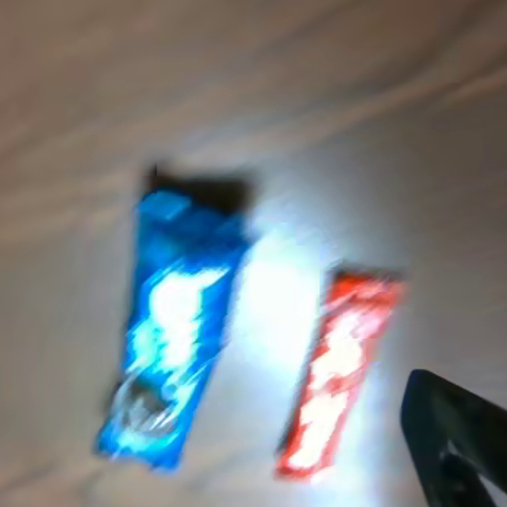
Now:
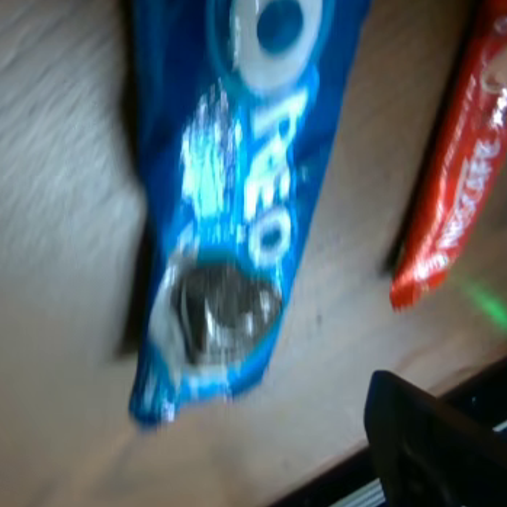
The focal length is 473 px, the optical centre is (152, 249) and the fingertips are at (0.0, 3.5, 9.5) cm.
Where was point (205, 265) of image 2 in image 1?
[139, 382]
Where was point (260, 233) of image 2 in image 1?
[167, 384]
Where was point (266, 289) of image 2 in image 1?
[165, 411]
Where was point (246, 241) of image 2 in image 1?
[160, 383]
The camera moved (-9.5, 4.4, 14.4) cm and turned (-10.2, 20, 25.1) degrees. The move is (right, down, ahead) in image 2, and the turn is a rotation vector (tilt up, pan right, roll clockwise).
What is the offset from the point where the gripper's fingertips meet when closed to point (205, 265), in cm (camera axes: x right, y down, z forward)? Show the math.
In image 1: (139, 382)
Lens distortion: small
Without the rotation = (139, 382) rotated by (10.2, -20, -25.1) degrees = (16, 330)
Shift in x = 16 − 205 = -189 px
Pixels from centre = 16 − 152 = -136 px
Depth = (focal length × move right − pixels from centre × move ahead) / shift = (473 × (-9.5) − (-136) × 14.4) / (-189) = (-4493.5 − (-1958.4)) / (-189) = -2535.1 / (-189) = 13.4 cm
Right of the camera = (x − centre x) × depth / focal length = (205 − 152) × 13.4 / 473 = 1.5 cm
Down from the camera = (y − centre y) × depth / focal length = (265 − 249) × 13.4 / 473 = 0.5 cm
From the fingertips = (right, down, depth) − fingertips = (1.5, 0.5, 13.4) − (0.0, 3.5, 9.5) = (1.5, -3.0, 3.9) cm
Is that point where the fingertips would close? no
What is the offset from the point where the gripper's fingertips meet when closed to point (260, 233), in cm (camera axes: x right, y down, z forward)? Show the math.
In image 1: (167, 384)
Lens distortion: small
Without the rotation = (167, 384) rotated by (10.2, -20, -25.1) degrees = (43, 318)
Shift in x = 43 − 260 = -217 px
Pixels from centre = 43 − 152 = -109 px
Depth = (focal length × move right − pixels from centre × move ahead) / shift = (473 × (-9.5) − (-109) × 14.4) / (-217) = (-4493.5 − (-1569.6)) / (-217) = -2923.9 / (-217) = 13.5 cm
Right of the camera = (x − centre x) × depth / focal length = (260 − 152) × 13.5 / 473 = 3.1 cm
Down from the camera = (y − centre y) × depth / focal length = (233 − 249) × 13.5 / 473 = -0.5 cm
From the fingertips = (right, down, depth) − fingertips = (3.1, -0.5, 13.5) − (0.0, 3.5, 9.5) = (3.1, -4.0, 4.0) cm
Is that point where the fingertips would close? no
